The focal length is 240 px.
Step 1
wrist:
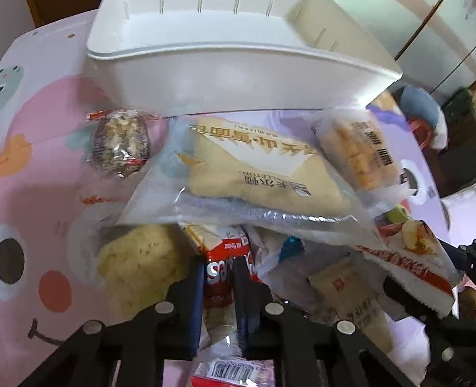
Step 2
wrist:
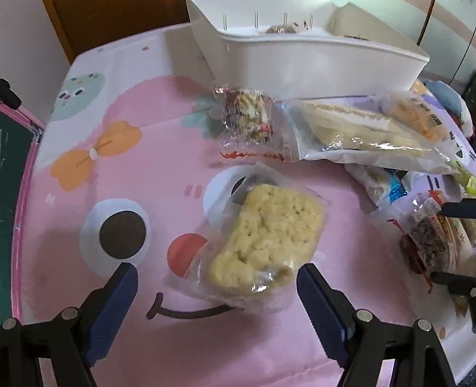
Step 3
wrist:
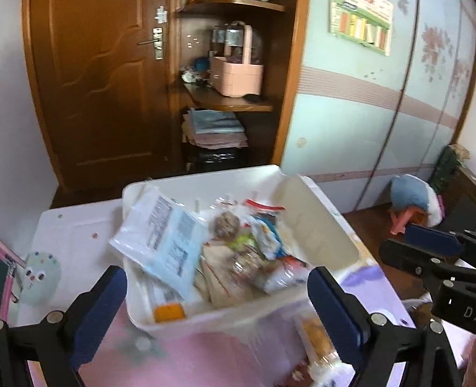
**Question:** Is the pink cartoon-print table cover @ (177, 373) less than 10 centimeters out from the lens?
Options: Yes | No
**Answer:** No

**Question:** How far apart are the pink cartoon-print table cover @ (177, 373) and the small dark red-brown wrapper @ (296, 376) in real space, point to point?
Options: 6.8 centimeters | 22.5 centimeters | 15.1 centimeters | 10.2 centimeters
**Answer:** 15.1 centimeters

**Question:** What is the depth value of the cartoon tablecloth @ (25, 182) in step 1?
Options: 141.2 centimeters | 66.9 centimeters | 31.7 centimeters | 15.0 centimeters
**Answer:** 15.0 centimeters

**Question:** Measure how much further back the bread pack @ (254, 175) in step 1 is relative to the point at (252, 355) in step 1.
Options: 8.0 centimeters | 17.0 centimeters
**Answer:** 8.0 centimeters

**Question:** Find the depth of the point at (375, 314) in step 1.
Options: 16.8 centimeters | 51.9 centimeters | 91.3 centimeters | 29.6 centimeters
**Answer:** 16.8 centimeters

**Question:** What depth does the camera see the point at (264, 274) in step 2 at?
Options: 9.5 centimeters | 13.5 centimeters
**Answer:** 13.5 centimeters

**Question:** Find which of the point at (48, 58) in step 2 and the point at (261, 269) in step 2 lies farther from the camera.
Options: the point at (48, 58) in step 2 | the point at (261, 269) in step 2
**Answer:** the point at (48, 58) in step 2

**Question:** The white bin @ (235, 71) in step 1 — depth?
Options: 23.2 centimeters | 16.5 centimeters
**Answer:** 16.5 centimeters

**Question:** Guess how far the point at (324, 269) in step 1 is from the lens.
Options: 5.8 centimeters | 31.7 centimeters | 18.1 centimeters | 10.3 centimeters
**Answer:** 18.1 centimeters

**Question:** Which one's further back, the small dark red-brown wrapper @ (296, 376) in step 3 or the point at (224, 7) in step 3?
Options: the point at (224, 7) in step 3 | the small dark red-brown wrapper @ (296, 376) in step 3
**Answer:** the point at (224, 7) in step 3

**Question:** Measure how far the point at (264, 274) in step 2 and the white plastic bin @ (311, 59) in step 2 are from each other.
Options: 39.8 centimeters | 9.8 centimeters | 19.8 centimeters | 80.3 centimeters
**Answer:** 19.8 centimeters

